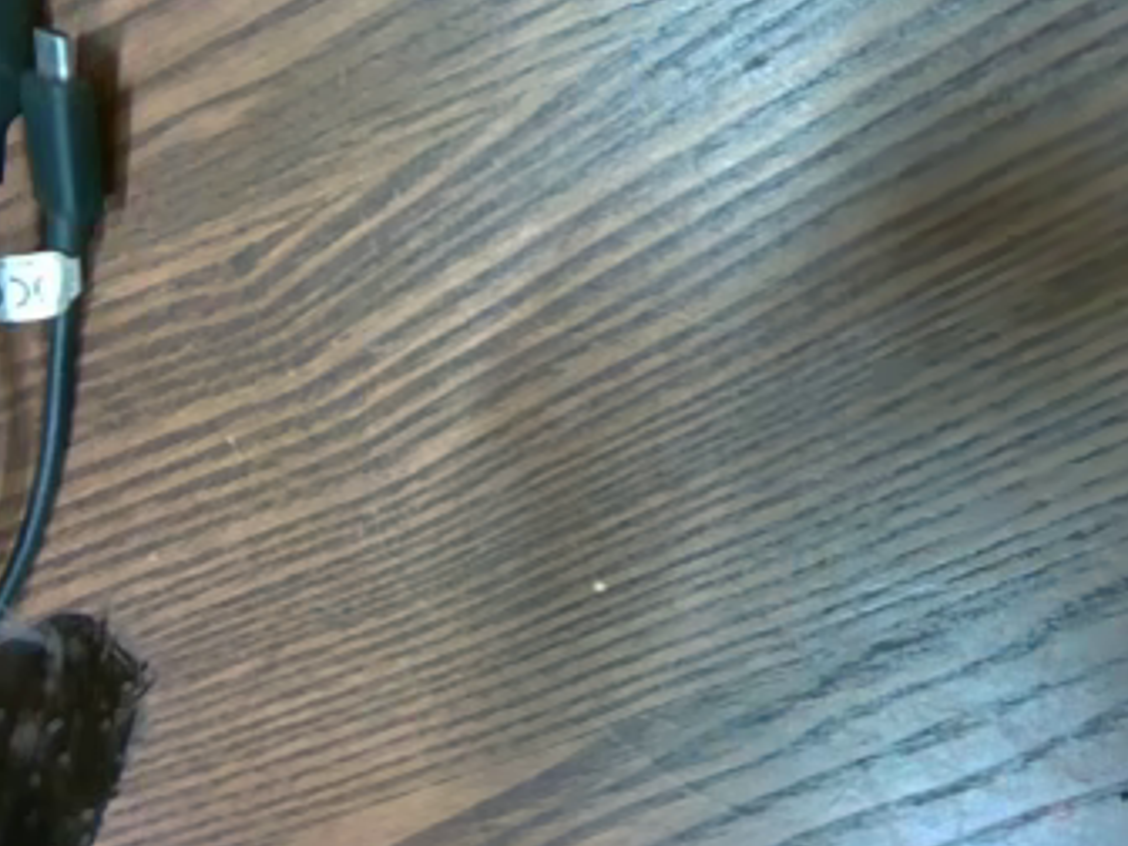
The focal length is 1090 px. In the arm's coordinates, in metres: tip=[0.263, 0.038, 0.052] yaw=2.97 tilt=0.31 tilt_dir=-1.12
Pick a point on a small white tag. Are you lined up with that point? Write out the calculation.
Small white tag: at (31, 280)
Spot straight below the gripper: (758, 453)
Offset right in the picture ≈ -0.115 m
Offset up in the picture ≈ 0.022 m
Picture right, in the arm's axes = (cos(yaw), sin(yaw)) = (cos(2.97), sin(2.97)) = (-0.985, 0.171)
Picture up, in the arm's axes = (-sin(yaw), cos(yaw)) = (-0.171, -0.985)
Move = offset right × picture right + offset up × picture up = -0.115 × (-0.985, 0.171) + 0.022 × (-0.171, -0.985) = (0.110, -0.041) m
Target = tip + move = (0.263, 0.038) + (0.110, -0.041) = (0.373, -0.003) m
Length of the move = √(0.110² + (-0.041)²) = 0.117 m
Lined up (within 0.02 m)? 0.117 ≥ 0.02, so no
